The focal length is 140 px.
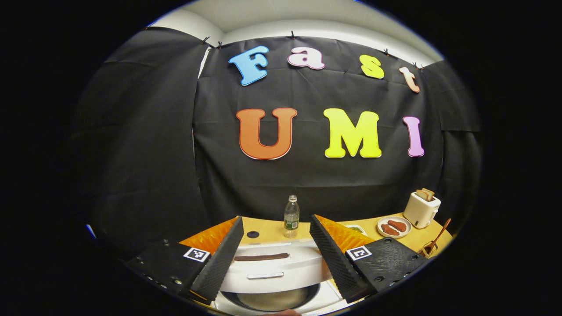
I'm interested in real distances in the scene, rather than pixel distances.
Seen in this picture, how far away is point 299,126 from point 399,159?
2.004ft

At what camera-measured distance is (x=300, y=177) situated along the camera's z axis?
0.666 meters

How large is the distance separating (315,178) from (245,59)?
0.865m

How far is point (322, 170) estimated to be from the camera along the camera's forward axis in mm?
656

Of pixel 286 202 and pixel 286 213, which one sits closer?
pixel 286 213

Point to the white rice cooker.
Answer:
[272,268]

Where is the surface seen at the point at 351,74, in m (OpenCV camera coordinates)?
(0.411, -0.558, 0.578)

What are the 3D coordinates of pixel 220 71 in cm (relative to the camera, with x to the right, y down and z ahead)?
(-35.6, -60.0, 62.2)

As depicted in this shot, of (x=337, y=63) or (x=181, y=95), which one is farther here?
(x=337, y=63)

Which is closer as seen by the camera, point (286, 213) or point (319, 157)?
point (286, 213)

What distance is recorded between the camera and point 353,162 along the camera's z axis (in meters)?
0.635

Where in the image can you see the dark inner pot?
[272,300]

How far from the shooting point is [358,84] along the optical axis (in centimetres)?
58.3

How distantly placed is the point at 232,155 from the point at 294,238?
0.521 m

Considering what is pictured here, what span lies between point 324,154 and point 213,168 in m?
0.574

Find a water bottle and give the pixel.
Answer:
(291, 217)

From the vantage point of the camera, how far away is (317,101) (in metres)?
0.632

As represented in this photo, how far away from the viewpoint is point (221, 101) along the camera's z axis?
651mm

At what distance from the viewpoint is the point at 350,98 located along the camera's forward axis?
60.7cm

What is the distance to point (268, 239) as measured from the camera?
499mm
